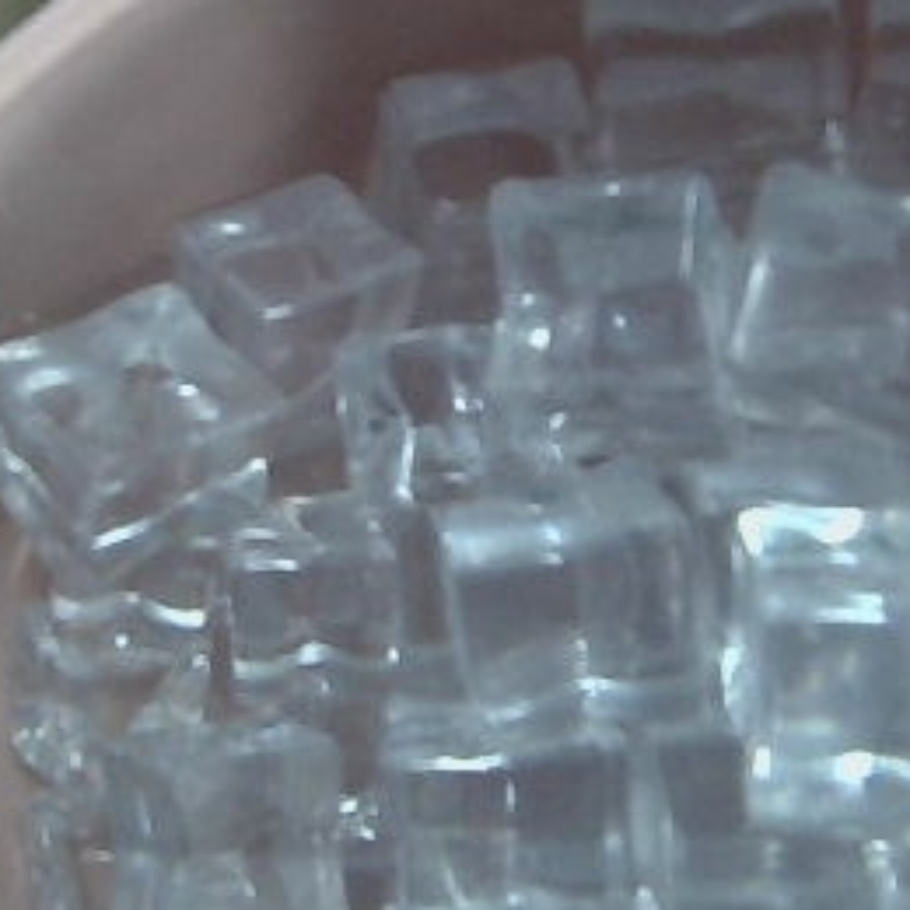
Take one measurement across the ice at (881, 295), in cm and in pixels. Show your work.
Real size ≈ 2.2 cm
Endpoints: (858, 417), (901, 194)
Size in pixels = √((901 − 858)² + (417 − 194)²) = 227 px
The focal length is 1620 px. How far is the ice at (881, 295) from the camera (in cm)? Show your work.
Distance from the camera = focal length × real size / size in pixels = 1620 × 2.2 / 227 = 15.7 cm
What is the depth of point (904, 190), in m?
0.154
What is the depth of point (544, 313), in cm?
15.8
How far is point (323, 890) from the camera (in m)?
0.175
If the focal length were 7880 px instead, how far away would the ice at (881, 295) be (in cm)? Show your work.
Distance from the camera = focal length × real size / size in pixels = 7880 × 2.2 / 227 = 76.4 cm
